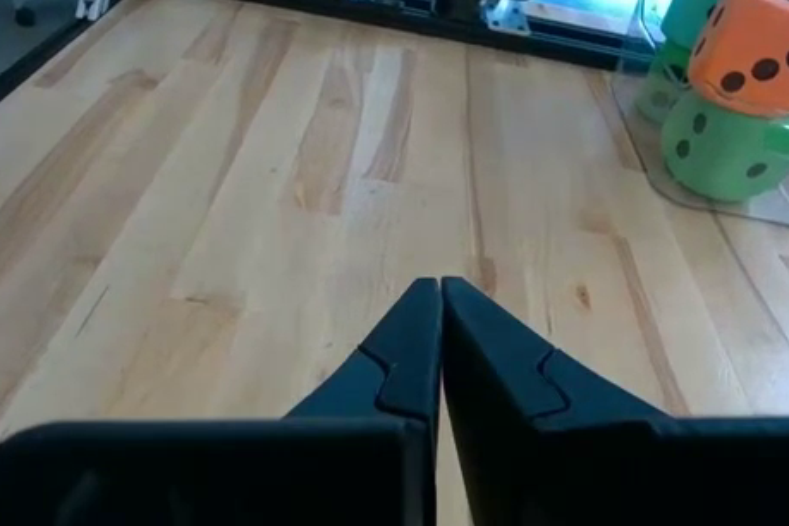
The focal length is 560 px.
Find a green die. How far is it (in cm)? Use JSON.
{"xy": [731, 150], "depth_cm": 45.8}
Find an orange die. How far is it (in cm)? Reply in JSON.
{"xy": [769, 43], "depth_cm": 40.8}
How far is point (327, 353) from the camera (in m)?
0.312
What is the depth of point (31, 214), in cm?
34.9
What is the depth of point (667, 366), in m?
0.345
